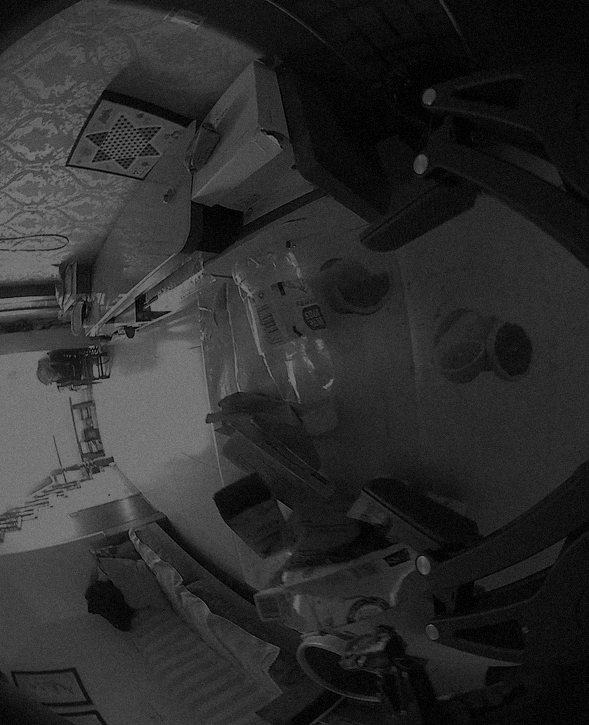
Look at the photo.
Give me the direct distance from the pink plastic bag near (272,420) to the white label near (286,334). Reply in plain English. I'd say 0.079 meters.
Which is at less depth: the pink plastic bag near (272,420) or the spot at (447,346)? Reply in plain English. The spot at (447,346) is the nearer one.
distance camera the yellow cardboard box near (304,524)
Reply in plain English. 0.205 meters or so.
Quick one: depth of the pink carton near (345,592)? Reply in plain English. It's 0.176 meters away.
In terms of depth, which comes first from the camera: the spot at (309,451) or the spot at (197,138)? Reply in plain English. Looks like the spot at (309,451).
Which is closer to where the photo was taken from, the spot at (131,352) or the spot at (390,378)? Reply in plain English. The spot at (390,378) is closer.
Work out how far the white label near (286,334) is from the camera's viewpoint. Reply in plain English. Roughly 0.227 meters from the viewpoint.
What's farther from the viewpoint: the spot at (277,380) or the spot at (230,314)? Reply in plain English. Farther: the spot at (230,314)
